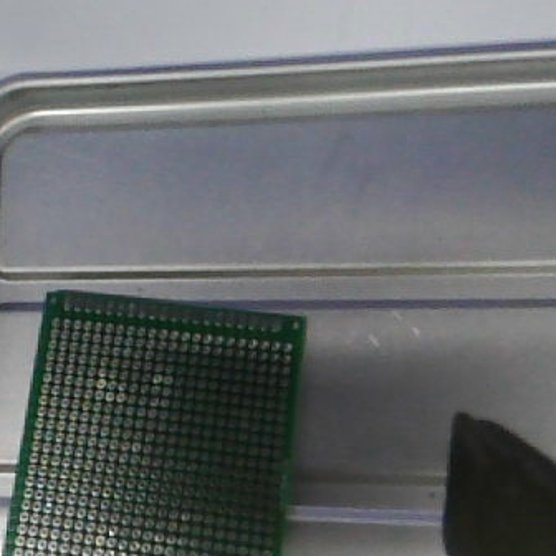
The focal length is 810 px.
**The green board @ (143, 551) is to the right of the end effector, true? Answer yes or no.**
no

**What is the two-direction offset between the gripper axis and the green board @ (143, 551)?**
left 1.1 centimetres / down 4.7 centimetres

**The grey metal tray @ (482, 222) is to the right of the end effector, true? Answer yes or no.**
yes

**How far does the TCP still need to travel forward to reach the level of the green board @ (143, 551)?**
4.4 centimetres

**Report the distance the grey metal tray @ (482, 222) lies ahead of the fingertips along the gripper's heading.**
7.3 centimetres

